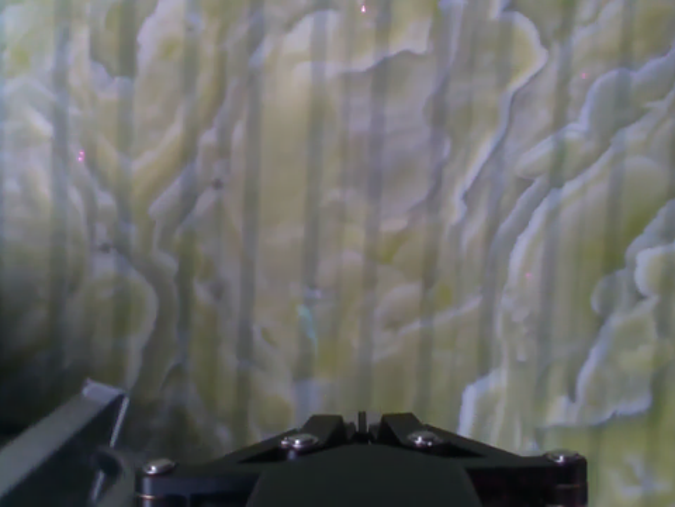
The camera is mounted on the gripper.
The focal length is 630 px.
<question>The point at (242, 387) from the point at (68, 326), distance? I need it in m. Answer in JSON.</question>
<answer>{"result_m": 0.118}</answer>
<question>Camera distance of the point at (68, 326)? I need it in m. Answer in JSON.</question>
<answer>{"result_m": 0.423}</answer>
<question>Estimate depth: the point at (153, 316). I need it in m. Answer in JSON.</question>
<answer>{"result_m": 0.423}</answer>
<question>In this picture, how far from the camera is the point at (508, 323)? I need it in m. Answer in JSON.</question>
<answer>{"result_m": 0.422}</answer>
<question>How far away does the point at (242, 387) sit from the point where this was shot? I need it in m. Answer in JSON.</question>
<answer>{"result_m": 0.426}</answer>
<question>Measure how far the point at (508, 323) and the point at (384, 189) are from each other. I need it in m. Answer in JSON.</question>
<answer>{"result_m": 0.122}</answer>
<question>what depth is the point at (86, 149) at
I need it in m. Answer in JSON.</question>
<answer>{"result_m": 0.414}</answer>
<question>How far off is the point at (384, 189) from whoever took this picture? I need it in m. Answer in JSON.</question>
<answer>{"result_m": 0.415}</answer>
